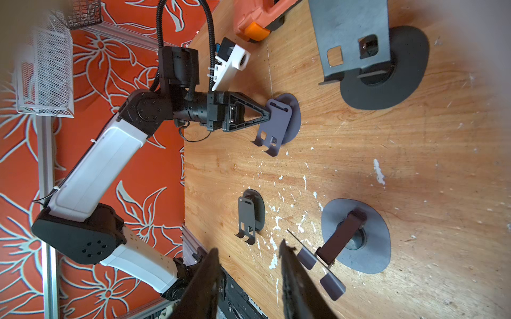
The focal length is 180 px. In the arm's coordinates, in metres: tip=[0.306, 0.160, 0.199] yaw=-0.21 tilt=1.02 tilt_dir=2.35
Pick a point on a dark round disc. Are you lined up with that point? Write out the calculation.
Dark round disc: at (380, 95)
Where the gripper would land if lowered straight down: (381, 206)
Error right in the picture ~ 0.001 m
Error up in the picture ~ 0.118 m
Picture right, in the arm's axes = (cos(yaw), sin(yaw)) = (cos(-0.21), sin(-0.21)) = (0.978, -0.208)
Picture up, in the arm's axes = (-sin(yaw), cos(yaw)) = (0.208, 0.978)
Move = error right * picture right + error up * picture up = 0.001 * (0.978, -0.208) + 0.118 * (0.208, 0.978) = (0.026, 0.115) m
New position = tip + move = (0.306, 0.160) + (0.026, 0.115) = (0.332, 0.275) m
Distance to move = sqrt(0.026**2 + 0.115**2) = 0.118 m
Lined up (within 0.02 m)? 0.118 >= 0.02, so no
